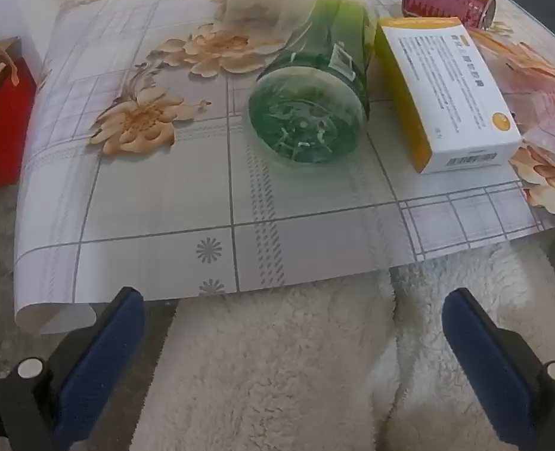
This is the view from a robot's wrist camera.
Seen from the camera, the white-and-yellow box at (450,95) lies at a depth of 19.8 cm.
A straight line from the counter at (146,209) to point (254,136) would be 8.6 cm long.
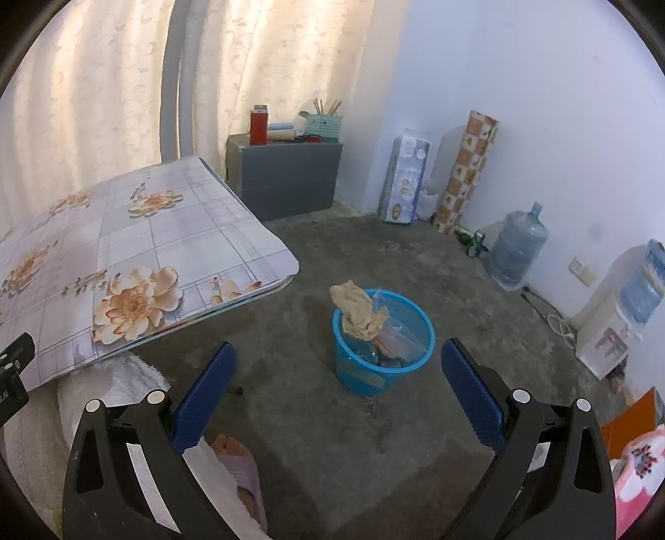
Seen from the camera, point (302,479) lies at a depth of 41.7 cm.
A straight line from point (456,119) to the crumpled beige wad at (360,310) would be 132.6 cm long.
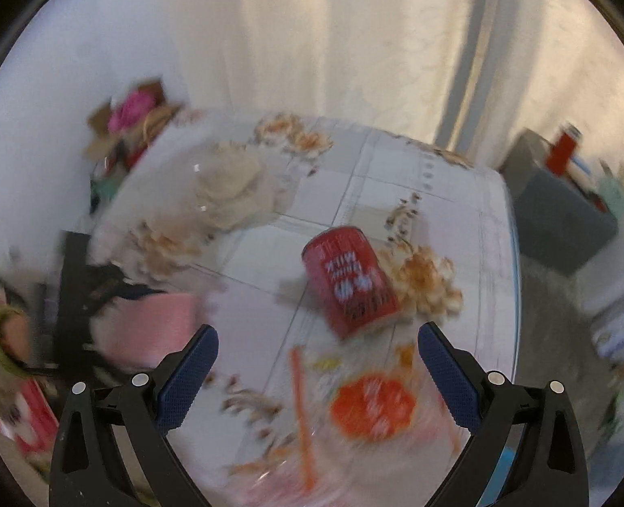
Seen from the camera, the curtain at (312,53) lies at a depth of 75.1 cm.
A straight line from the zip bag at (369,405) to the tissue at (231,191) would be 27.9 cm long.
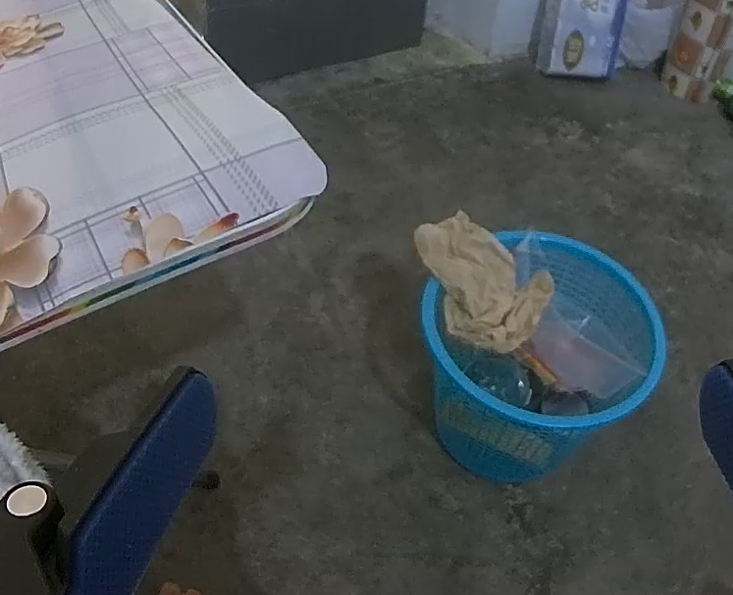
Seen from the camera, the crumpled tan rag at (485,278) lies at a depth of 54.6 cm.
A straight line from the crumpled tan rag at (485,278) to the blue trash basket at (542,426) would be 15.2 cm long.
